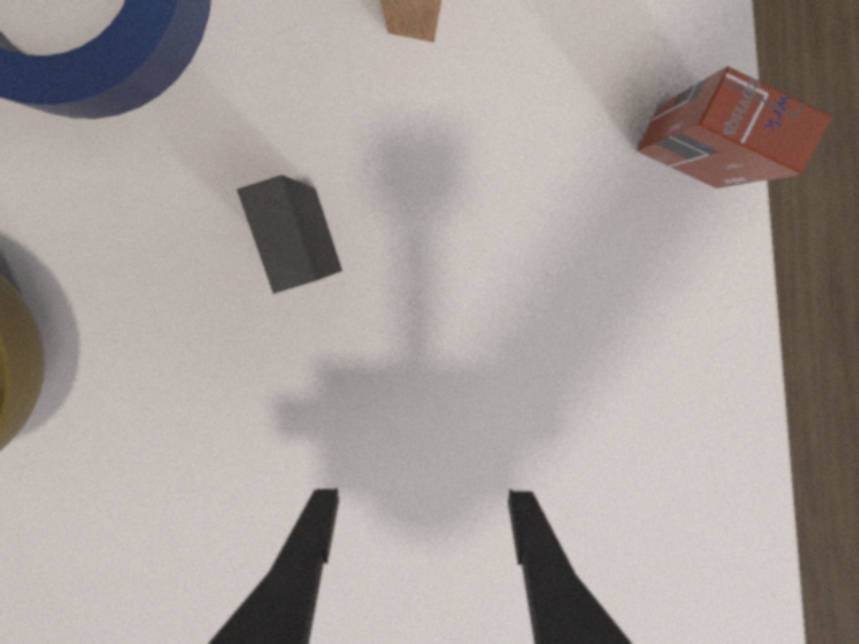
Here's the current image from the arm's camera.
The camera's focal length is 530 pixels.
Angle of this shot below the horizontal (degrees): 81
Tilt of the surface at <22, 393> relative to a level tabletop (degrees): 86
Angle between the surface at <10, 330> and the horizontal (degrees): 88
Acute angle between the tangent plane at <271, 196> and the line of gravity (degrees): 90
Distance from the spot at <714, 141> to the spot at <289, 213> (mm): 141
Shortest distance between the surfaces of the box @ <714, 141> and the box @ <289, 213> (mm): 131
